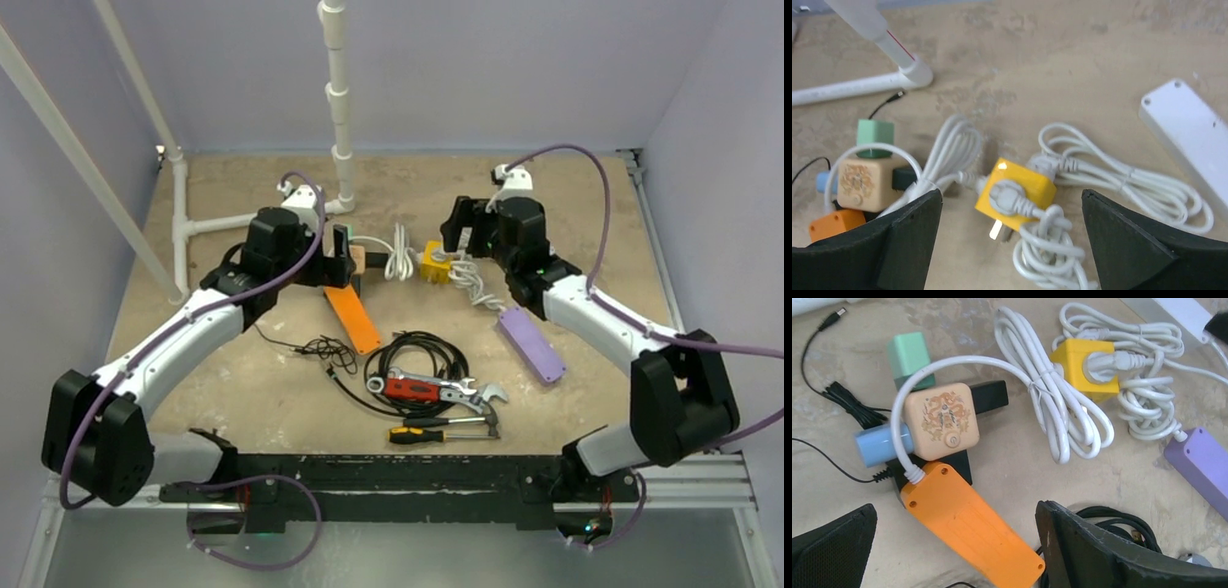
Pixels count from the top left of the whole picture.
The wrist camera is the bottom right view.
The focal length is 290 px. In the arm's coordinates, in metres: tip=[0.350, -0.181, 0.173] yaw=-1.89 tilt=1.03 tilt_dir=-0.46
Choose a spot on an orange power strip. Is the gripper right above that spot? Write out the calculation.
Orange power strip: pixel (971, 529)
Going straight down, the gripper lands at: (940, 507)
Offset right in the picture ≈ 0.027 m
Offset up in the picture ≈ -0.019 m
Picture right, in the arm's axes = (cos(yaw), sin(yaw)) = (cos(-1.89), sin(-1.89)) = (-0.314, -0.949)
Picture up, in the arm's axes = (-sin(yaw), cos(yaw)) = (0.949, -0.314)
Move = offset right · picture right + offset up · picture up = 0.027 · (-0.314, -0.949) + (-0.019) · (0.949, -0.314) = (-0.027, -0.020) m
Target = tip + move = (0.350, -0.181) + (-0.027, -0.020) = (0.323, -0.201) m
Length of the move = √((-0.027)² + (-0.020)²) = 0.034 m
Lined up (within 0.02 m)? 0.034 ≥ 0.02, so no
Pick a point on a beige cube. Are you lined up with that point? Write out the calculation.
Beige cube: pixel (942, 420)
Going straight down, the gripper lands at: (940, 507)
Offset right in the picture ≈ -0.002 m
Offset up in the picture ≈ 0.070 m
Picture right, in the arm's axes = (cos(yaw), sin(yaw)) = (cos(-1.89), sin(-1.89)) = (-0.314, -0.949)
Picture up, in the arm's axes = (-sin(yaw), cos(yaw)) = (0.949, -0.314)
Move = offset right · picture right + offset up · picture up = -0.002 · (-0.314, -0.949) + 0.070 · (0.949, -0.314) = (0.067, -0.020) m
Target = tip + move = (0.350, -0.181) + (0.067, -0.020) = (0.417, -0.201) m
Length of the move = √(0.067² + (-0.020)²) = 0.070 m
Lined up (within 0.02 m)? 0.070 ≥ 0.02, so no
